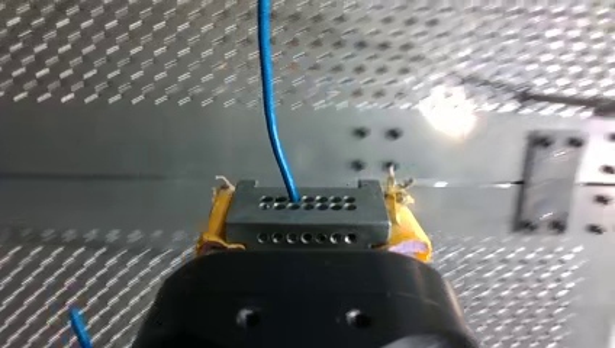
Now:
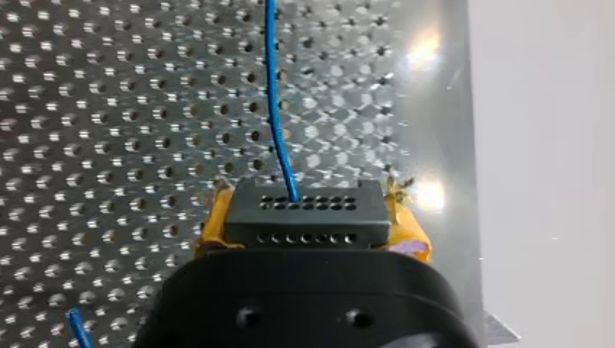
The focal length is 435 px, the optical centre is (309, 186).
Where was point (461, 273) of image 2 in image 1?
out of view
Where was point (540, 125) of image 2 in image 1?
out of view
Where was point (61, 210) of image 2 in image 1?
out of view
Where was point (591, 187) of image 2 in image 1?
out of view
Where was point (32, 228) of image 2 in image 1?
out of view
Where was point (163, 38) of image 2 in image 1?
out of view
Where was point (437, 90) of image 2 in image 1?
out of view
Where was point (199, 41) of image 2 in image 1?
out of view
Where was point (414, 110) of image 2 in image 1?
out of view
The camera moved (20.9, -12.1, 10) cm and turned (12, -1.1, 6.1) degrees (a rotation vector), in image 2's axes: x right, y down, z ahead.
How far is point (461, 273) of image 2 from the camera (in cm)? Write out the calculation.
Match in image 1: out of view, so can't triangulate
Depth ≈ 32.3 cm
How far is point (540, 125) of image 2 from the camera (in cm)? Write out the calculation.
Match in image 1: out of view, so can't triangulate
Depth ≈ 32.6 cm
